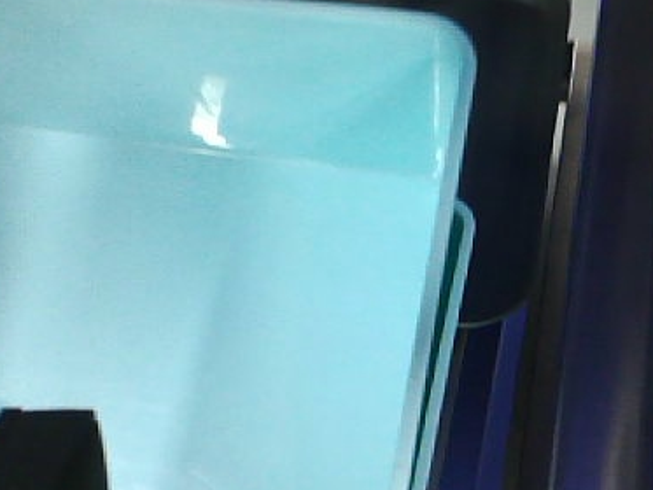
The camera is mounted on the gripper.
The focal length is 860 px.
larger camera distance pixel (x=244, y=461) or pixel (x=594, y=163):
Pixel (x=594, y=163).
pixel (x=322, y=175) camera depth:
314 mm.
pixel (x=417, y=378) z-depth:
221 mm.
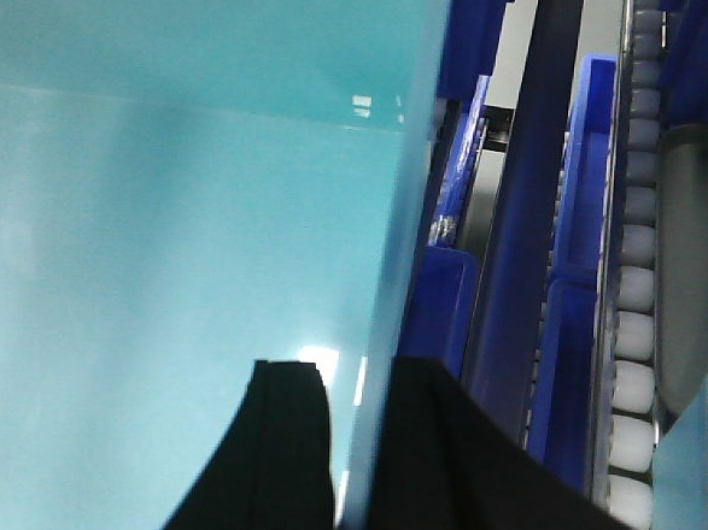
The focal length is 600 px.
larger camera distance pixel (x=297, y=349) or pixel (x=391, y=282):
Pixel (x=297, y=349).
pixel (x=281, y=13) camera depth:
229 mm.
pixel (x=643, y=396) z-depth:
398 mm.
